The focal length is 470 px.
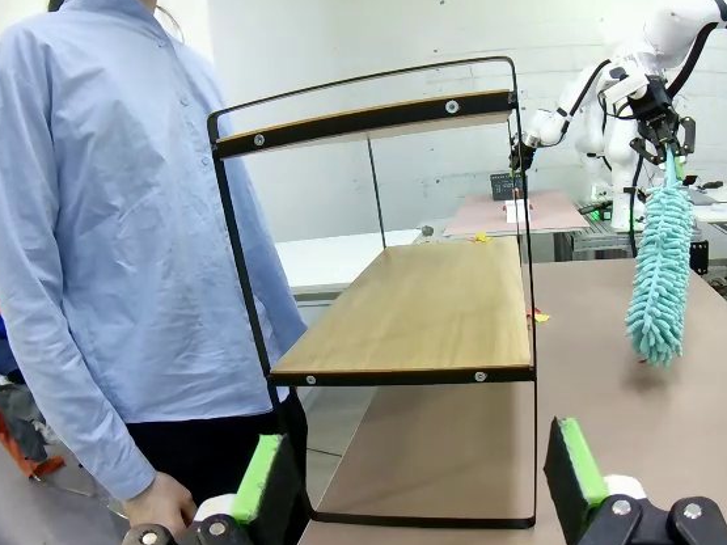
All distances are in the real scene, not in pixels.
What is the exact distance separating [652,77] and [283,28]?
2331 millimetres

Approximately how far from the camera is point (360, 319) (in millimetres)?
443

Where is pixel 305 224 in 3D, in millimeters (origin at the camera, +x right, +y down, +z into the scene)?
(-327, -273, 2655)

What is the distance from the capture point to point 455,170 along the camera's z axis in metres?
3.370

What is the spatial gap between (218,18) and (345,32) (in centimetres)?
166.3

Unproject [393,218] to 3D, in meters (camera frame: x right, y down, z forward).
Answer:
(0.227, -0.418, 3.589)

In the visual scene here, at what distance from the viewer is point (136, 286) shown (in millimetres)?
498

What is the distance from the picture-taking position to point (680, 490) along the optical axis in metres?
0.329

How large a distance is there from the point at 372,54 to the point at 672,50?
2.969 m

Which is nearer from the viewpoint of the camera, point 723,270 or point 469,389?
point 469,389

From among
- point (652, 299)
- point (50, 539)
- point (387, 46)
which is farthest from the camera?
point (387, 46)

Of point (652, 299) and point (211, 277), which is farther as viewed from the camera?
point (211, 277)

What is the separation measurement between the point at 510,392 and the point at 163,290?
1.440 ft

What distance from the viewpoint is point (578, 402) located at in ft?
1.658

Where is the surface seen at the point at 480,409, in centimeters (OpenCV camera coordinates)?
(14.1, 16.5, 54.2)

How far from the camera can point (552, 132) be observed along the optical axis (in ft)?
5.848

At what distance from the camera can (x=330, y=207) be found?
3.022m

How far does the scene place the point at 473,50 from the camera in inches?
121.13

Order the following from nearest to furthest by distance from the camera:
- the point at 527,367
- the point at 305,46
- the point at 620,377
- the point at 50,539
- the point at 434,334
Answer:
the point at 527,367, the point at 434,334, the point at 620,377, the point at 50,539, the point at 305,46

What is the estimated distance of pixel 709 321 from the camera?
621 mm

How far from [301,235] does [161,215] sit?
2.121 metres

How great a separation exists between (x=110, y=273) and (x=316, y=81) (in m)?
2.705
